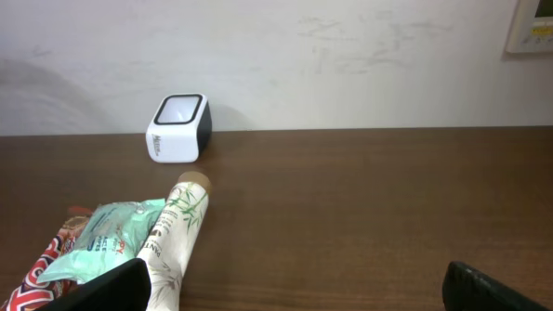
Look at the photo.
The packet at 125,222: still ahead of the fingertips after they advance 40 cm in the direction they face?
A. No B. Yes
A
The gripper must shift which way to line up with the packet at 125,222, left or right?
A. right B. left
B
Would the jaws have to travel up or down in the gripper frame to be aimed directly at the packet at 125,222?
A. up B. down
B
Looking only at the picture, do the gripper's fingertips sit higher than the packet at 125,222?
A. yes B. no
B
